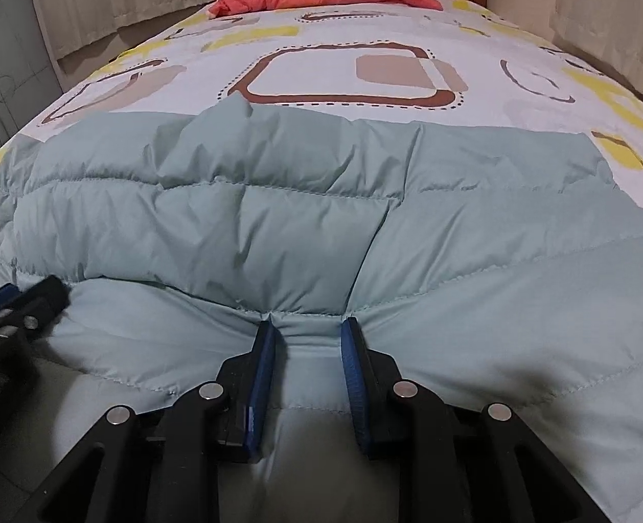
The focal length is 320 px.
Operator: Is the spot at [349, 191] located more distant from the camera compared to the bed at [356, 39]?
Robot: No.
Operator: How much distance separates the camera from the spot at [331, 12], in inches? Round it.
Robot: Approximately 26 inches.
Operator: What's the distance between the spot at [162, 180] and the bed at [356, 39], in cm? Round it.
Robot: Approximately 46 centimeters.
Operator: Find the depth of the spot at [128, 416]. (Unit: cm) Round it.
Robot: Approximately 6 centimeters.
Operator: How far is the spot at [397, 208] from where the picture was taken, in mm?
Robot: Approximately 133 millimeters.
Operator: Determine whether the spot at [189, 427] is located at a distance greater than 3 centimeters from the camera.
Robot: Yes.
